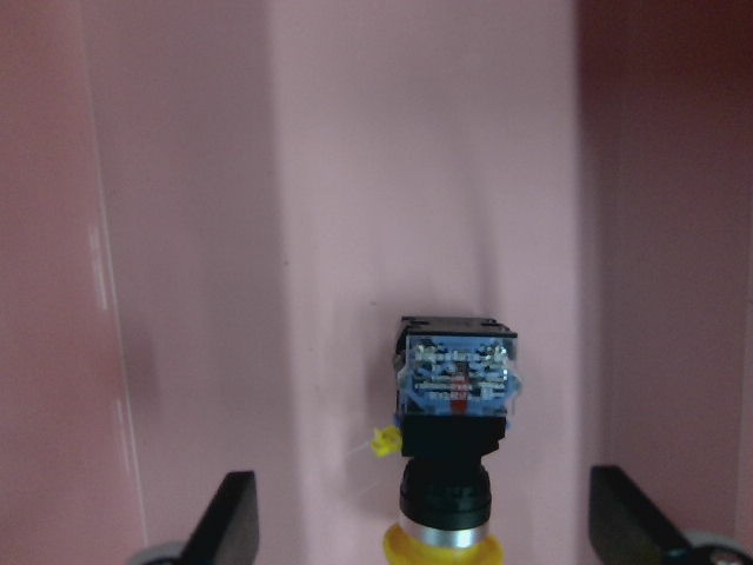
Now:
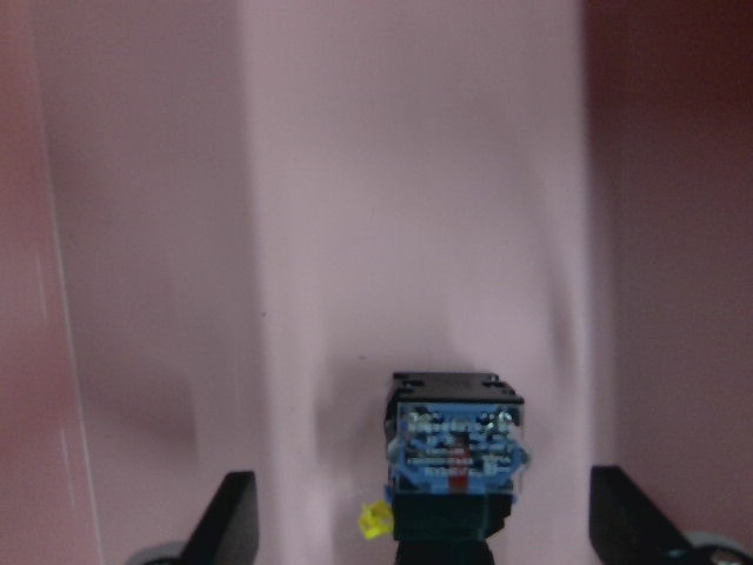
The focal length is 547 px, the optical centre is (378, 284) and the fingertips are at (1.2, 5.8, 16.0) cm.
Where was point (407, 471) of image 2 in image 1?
[414, 395]
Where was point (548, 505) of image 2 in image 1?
[539, 437]
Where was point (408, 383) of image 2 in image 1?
[416, 322]
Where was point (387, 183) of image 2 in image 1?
[398, 146]
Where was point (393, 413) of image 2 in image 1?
[402, 347]
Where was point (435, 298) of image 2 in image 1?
[440, 251]
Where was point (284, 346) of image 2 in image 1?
[304, 293]
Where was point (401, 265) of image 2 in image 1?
[410, 221]
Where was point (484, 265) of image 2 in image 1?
[483, 221]
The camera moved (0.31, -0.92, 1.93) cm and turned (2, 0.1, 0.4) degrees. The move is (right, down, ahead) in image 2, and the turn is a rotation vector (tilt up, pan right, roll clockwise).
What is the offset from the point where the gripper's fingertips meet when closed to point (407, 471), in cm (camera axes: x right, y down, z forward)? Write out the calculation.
In image 1: (414, 395)
Lens distortion: small
Corrected for the turn = (414, 395) rotated by (-2, -0.1, -0.4) degrees = (414, 415)
Parallax in y = 415 - 471 = -56 px
Pixels from centre = 415 - 284 = 131 px
Depth = (focal length * move down - pixels from centre * move ahead) / parallax = (547 * (-0.92) - 131 * 1.93) / (-56) = (-503.24 - 252.83) / (-56) = -756.07 / (-56) = 13.5 cm
Right of the camera = (x - centre x) * depth / focal length = (407 - 378) * 13.5 / 547 = 0.7 cm
Down from the camera = (y - centre y) * depth / focal length = (471 - 284) * 13.5 / 547 = 4.6 cm
From the fingertips = (right, down, depth) - fingertips = (0.7, 4.6, 13.5) - (1.2, 5.8, 16.0) = (-0.5, -1.2, -2.5) cm
Would closing now pinch that exact spot? maybe
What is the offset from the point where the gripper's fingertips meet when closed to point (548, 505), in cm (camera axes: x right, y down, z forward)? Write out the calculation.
In image 1: (539, 437)
Lens distortion: small
Corrected for the turn = (539, 437) rotated by (-2, -0.1, -0.4) degrees = (541, 457)
Parallax in y = 457 - 505 = -48 px
Pixels from centre = 457 - 284 = 173 px
Depth = (focal length * move down - pixels from centre * move ahead) / parallax = (547 * (-0.92) - 173 * 1.93) / (-48) = (-503.24 - 333.89) / (-48) = -837.13 / (-48) = 17.4 cm
Right of the camera = (x - centre x) * depth / focal length = (548 - 378) * 17.4 / 547 = 5.4 cm
Down from the camera = (y - centre y) * depth / focal length = (505 - 284) * 17.4 / 547 = 7.0 cm
From the fingertips = (right, down, depth) - fingertips = (5.4, 7.0, 17.4) - (1.2, 5.8, 16.0) = (4.2, 1.2, 1.4) cm
Would closing now pinch that exact spot? maybe
